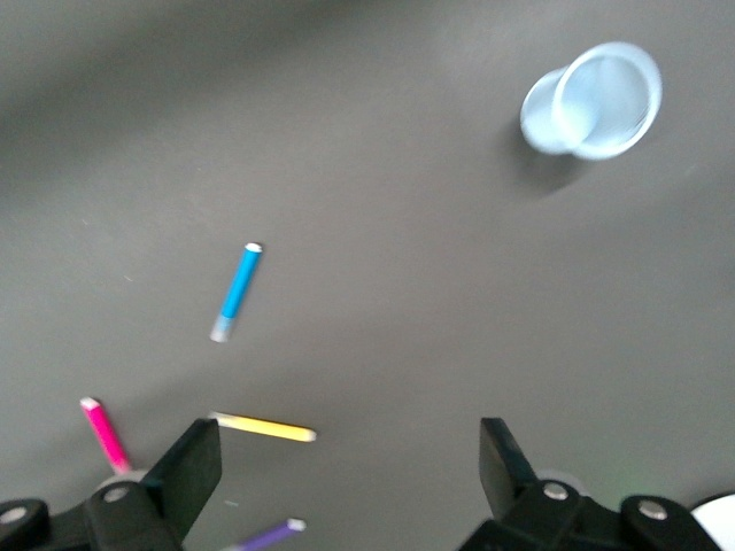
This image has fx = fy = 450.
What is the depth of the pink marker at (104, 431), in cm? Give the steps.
Real span: about 11.9 cm
Endpoints: (87, 397), (125, 472)
Span in the image = sqrt((125 - 87)^2 + (472 - 397)^2) = 84 px
Distance = focal length * real span / span in the image = 450 * 11.9 / 84 = 63.8 cm
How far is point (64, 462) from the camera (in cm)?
61.8
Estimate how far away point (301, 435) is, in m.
0.581
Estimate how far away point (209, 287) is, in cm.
54.3
